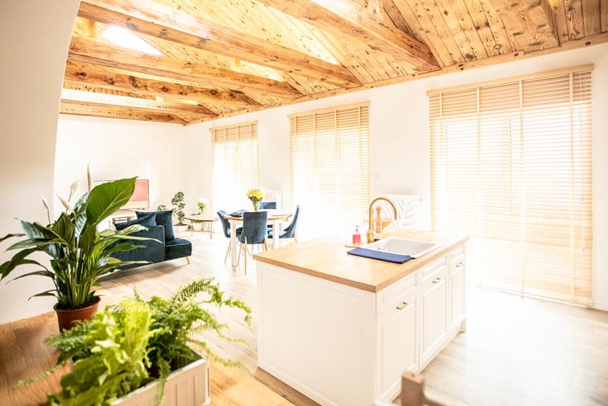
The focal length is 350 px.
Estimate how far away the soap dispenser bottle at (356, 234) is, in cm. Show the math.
Endpoints: (356, 225), (356, 246)
Actual size: about 15.6 cm
Apparent size = 246 - 225 = 21 px
Distance from the camera = focal length * actual size / apparent size = 350 * 15.6 / 21 = 260.0 cm
